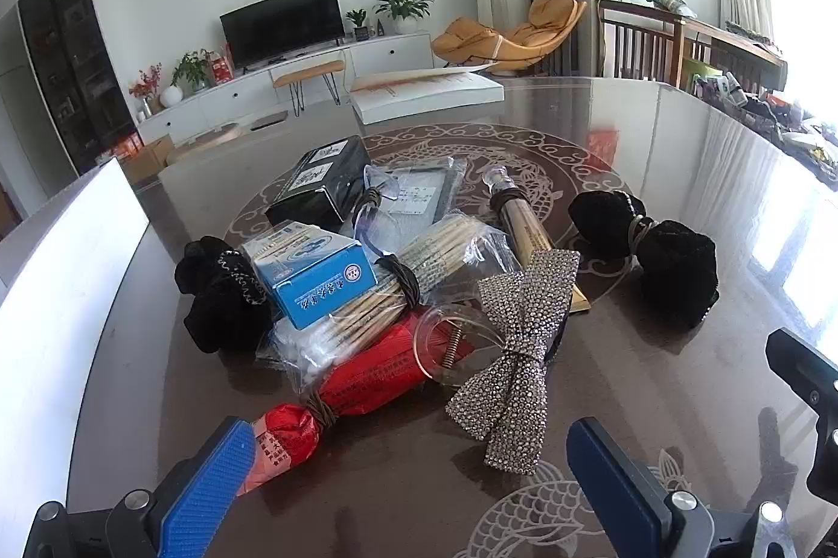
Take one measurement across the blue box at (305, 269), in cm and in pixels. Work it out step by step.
Real size ≈ 4.3 cm
Endpoints: (266, 290), (359, 242)
Size in pixels = √((359 - 266)² + (290 - 242)²) = 105 px
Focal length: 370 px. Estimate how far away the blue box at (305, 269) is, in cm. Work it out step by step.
Distance from the camera = focal length × real size / size in pixels = 370 × 4.3 / 105 = 15.2 cm
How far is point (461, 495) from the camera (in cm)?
14.3
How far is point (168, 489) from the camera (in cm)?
6.8
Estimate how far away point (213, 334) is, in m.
0.195
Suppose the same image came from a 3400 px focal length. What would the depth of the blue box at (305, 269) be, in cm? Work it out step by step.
Distance from the camera = focal length × real size / size in pixels = 3400 × 4.3 / 105 = 139.2 cm
